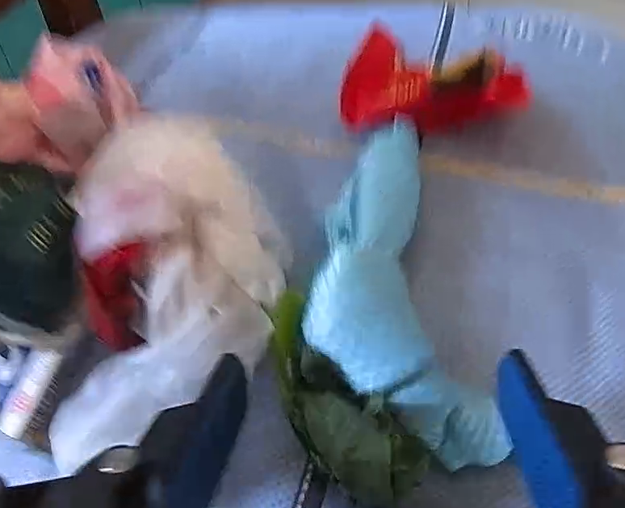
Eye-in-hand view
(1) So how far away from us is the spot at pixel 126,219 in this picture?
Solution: I'd estimate 128 millimeters.
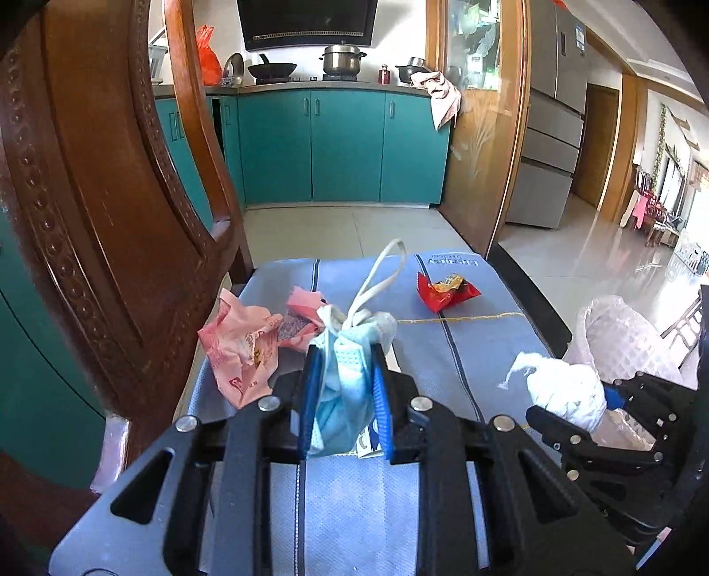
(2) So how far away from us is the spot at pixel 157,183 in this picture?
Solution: I'd estimate 182 millimeters.
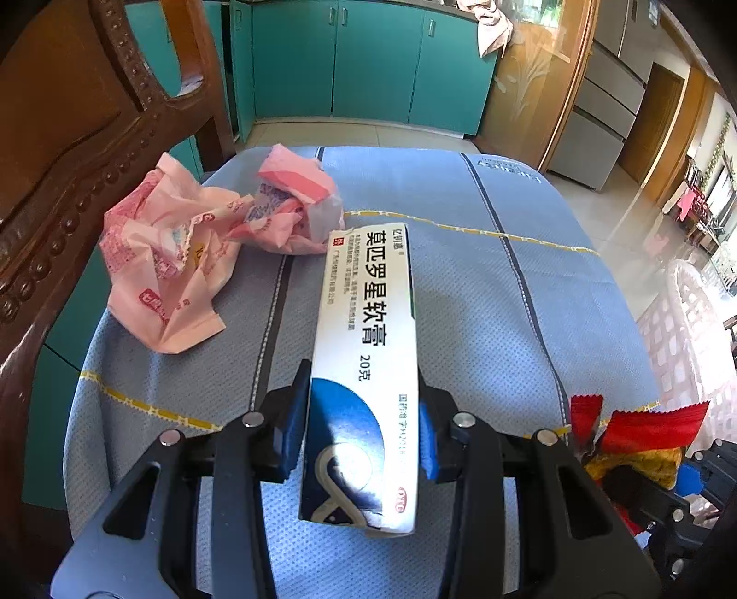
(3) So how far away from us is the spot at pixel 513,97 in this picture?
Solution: I'd estimate 948 millimeters.
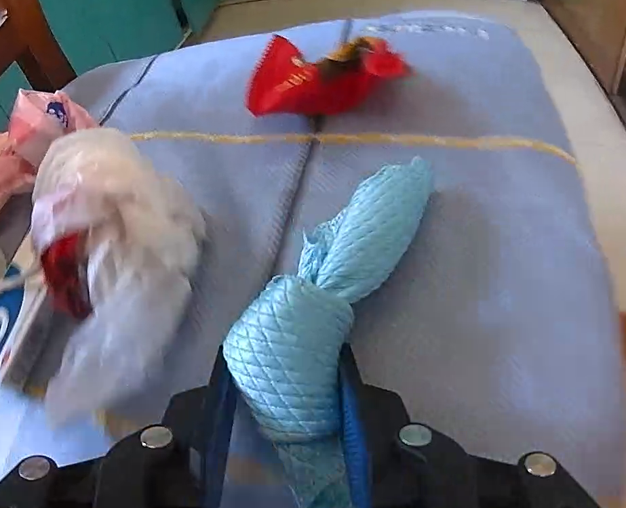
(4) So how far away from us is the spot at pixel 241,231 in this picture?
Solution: I'd estimate 174 millimeters.
